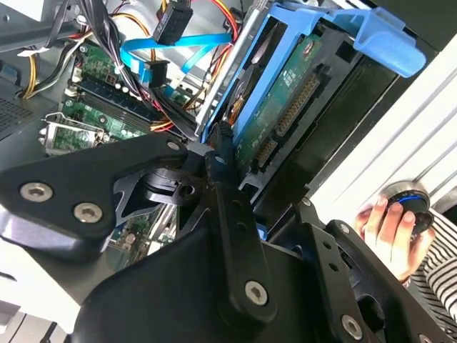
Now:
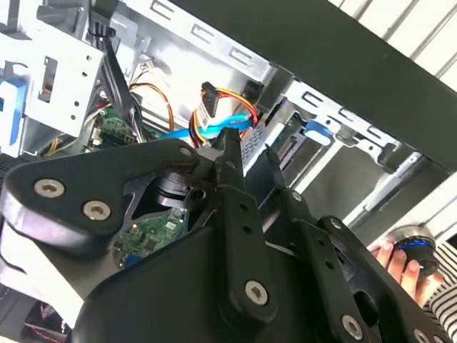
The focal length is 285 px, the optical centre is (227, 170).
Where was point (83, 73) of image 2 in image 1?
out of view
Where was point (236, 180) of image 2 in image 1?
on the gripper
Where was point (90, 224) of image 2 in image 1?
on the gripper
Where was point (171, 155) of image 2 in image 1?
on the gripper
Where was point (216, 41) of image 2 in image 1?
out of view
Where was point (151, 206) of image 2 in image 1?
on the gripper
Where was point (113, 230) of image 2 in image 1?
on the gripper
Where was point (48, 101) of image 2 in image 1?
out of view
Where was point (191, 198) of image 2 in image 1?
on the gripper
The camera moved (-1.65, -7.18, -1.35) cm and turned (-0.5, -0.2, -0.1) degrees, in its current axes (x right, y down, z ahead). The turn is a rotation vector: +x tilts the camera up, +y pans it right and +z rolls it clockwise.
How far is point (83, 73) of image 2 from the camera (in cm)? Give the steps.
In image 1: out of view, so can't triangulate
Estimated depth ≈ 16.4 cm
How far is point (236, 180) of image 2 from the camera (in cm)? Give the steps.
In image 1: it moves with the camera, so can't triangulate
Estimated depth ≈ 11.0 cm
